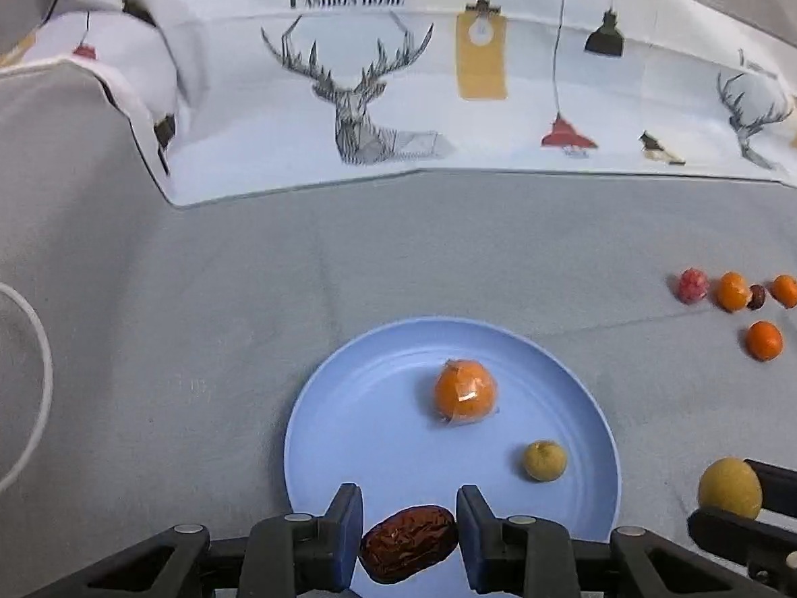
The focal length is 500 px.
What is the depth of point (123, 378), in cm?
28.0
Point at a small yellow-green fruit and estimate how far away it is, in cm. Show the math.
Pixel: (545, 461)
Endpoints: (521, 461), (568, 461)
Apparent size = 568 − 521 = 47 px
Real size ≈ 2.9 cm
Distance from the camera = focal length × real size / apparent size = 500 × 2.9 / 47 = 30.9 cm
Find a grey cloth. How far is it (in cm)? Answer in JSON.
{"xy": [225, 276], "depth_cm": 36.8}
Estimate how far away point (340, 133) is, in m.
0.48
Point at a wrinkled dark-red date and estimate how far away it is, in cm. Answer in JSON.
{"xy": [408, 544], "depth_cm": 12.5}
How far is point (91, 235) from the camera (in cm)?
26.5
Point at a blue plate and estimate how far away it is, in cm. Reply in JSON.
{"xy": [346, 424], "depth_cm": 30.3}
